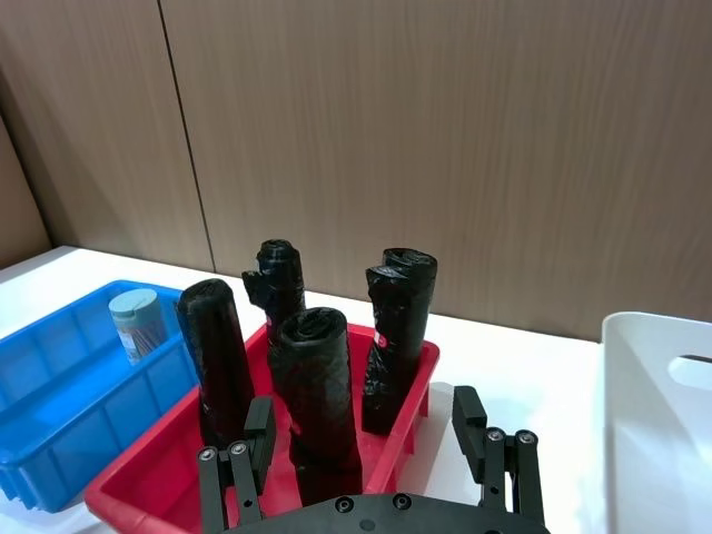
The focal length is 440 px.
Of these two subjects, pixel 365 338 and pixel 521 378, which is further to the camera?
pixel 521 378

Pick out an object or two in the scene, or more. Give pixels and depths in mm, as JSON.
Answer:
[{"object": "blue box", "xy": [57, 388], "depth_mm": 469}]

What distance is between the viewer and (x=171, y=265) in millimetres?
756

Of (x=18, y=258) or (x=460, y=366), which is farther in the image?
(x=18, y=258)

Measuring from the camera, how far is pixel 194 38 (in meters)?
0.559

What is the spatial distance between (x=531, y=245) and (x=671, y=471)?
244 millimetres

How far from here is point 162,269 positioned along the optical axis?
74.4 cm

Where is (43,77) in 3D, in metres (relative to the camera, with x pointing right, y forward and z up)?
(-0.494, 0.691, 0.303)

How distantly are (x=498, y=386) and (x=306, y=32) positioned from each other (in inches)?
17.50

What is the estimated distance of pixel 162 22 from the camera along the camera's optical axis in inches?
22.31

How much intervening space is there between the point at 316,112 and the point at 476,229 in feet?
0.783

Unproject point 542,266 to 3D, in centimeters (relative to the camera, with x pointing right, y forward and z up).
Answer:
(21.4, 49.8, 0.1)

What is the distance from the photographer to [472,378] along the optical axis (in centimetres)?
46.7

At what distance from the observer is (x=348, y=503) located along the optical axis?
108 millimetres

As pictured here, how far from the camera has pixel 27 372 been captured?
0.457 metres

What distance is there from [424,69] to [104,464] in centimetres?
48.5

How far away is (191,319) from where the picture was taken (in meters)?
0.305

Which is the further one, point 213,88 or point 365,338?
point 213,88
